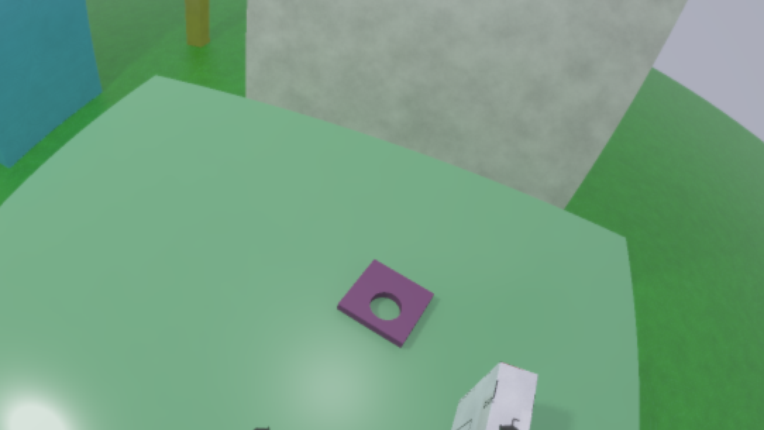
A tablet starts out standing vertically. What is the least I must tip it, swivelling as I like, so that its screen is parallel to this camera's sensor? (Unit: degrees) 45 degrees
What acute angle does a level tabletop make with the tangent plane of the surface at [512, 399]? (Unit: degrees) 0 degrees
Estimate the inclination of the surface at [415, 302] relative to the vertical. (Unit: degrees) 90 degrees
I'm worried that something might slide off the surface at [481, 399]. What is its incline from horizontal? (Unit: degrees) 90 degrees
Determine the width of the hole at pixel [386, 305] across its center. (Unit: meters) 0.028 m
